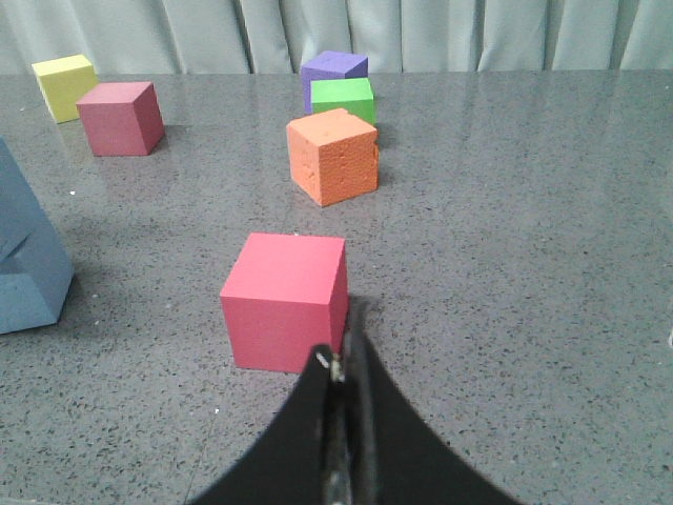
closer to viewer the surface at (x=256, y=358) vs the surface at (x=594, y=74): surface at (x=256, y=358)
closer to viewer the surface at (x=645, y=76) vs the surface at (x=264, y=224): surface at (x=264, y=224)
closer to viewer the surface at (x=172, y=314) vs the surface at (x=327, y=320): surface at (x=327, y=320)
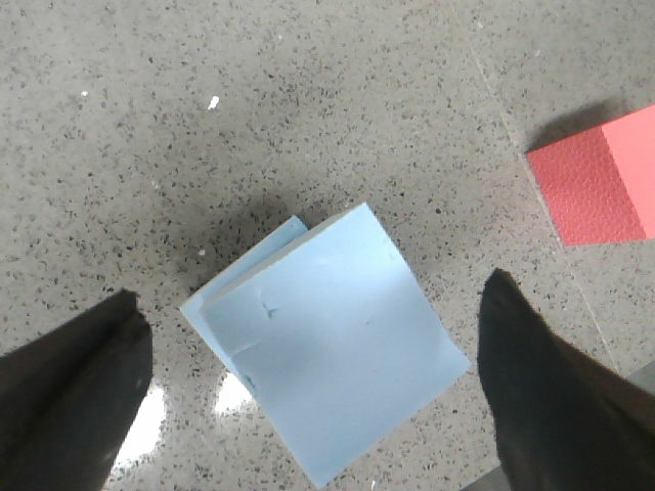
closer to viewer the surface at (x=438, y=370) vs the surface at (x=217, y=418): surface at (x=438, y=370)
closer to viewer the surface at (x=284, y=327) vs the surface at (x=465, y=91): surface at (x=284, y=327)
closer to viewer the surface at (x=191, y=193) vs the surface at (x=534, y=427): surface at (x=534, y=427)
